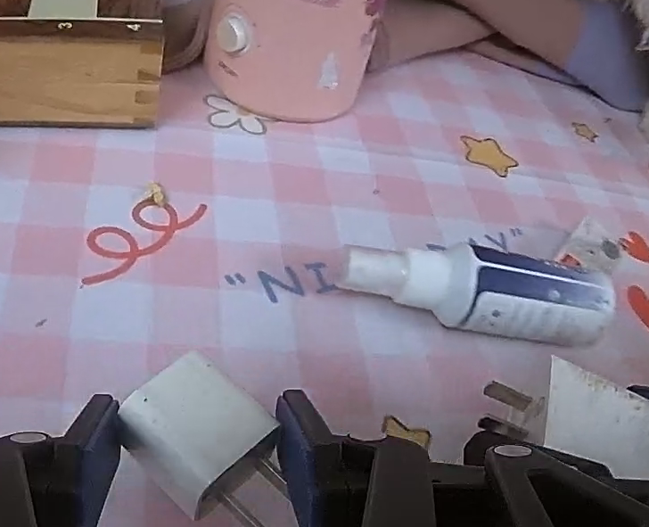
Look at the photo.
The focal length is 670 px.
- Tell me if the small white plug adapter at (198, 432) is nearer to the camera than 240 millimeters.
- Yes
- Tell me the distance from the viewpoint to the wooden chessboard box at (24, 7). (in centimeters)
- 26.5 centimeters
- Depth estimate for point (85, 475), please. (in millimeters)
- 100 millimeters
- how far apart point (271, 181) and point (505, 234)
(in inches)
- 4.7 inches
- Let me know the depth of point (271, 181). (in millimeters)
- 301 millimeters
